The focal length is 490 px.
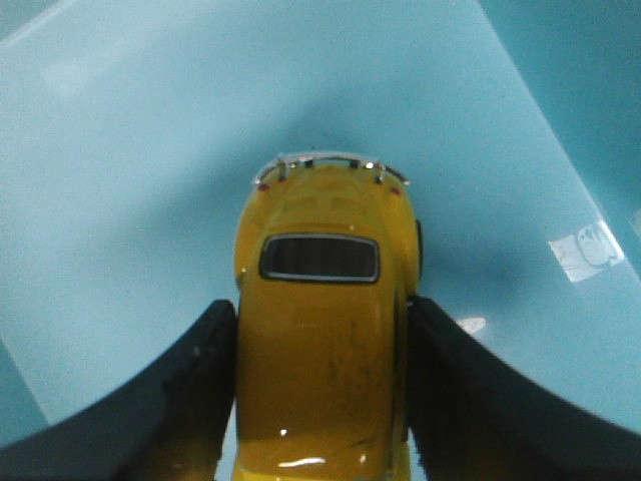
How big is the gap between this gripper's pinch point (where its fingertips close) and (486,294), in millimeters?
83

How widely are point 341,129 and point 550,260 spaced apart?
3.39 inches

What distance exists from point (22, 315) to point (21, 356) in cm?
1.6

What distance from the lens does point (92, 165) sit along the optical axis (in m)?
0.189

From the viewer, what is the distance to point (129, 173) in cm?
18.7

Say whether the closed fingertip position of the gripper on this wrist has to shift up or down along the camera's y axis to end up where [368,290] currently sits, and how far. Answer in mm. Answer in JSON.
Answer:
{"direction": "up", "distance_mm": 18}

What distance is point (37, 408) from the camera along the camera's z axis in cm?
18.6

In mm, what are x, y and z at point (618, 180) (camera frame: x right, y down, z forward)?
(95, -13, 159)

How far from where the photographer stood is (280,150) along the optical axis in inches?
7.09

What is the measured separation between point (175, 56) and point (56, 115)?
52 millimetres

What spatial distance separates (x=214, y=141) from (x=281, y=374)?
0.108 meters

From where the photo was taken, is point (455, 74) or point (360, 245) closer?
point (360, 245)

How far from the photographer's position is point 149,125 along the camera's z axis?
186mm

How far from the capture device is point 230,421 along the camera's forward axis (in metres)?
0.150

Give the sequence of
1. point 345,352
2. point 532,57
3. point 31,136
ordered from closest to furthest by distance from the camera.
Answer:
1. point 345,352
2. point 532,57
3. point 31,136

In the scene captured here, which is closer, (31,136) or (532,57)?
(532,57)

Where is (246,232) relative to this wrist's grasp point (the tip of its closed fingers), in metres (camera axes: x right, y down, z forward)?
(-0.018, -0.030, 0.007)

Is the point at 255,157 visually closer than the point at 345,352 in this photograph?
No

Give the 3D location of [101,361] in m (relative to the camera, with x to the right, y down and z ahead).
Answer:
(-0.083, 0.053, 0.189)

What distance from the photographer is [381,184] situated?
127 millimetres

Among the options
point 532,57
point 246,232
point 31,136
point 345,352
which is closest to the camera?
point 345,352

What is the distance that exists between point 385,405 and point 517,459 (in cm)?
4.2

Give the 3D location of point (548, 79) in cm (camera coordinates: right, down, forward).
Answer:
(7.5, -4.7, 16.5)

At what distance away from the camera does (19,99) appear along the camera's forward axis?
7.50 inches

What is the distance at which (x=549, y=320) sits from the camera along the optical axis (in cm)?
17.4

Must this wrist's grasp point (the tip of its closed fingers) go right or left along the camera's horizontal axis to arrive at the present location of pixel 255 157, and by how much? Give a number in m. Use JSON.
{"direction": "left", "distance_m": 0.024}

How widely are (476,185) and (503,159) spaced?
0.042 ft
